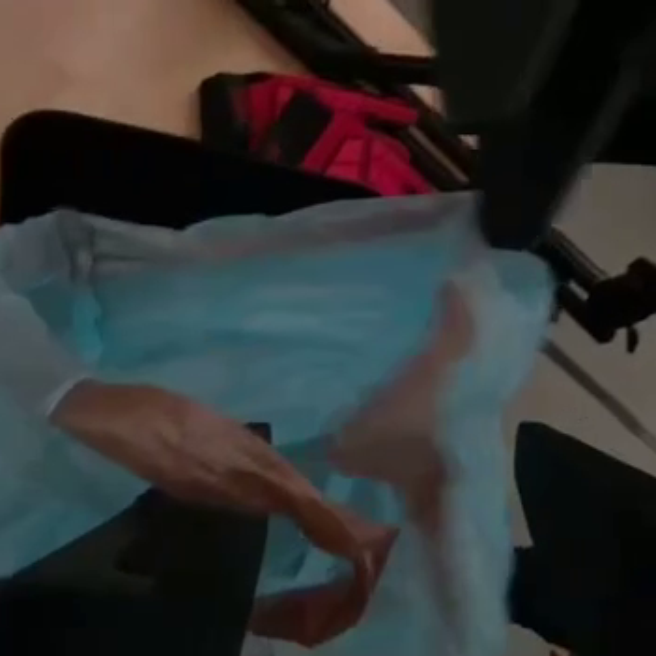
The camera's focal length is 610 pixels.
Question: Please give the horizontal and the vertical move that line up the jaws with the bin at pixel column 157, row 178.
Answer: 9.3 cm left / 3.2 cm up

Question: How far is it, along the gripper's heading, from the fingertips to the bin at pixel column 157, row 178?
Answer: 17.5 cm

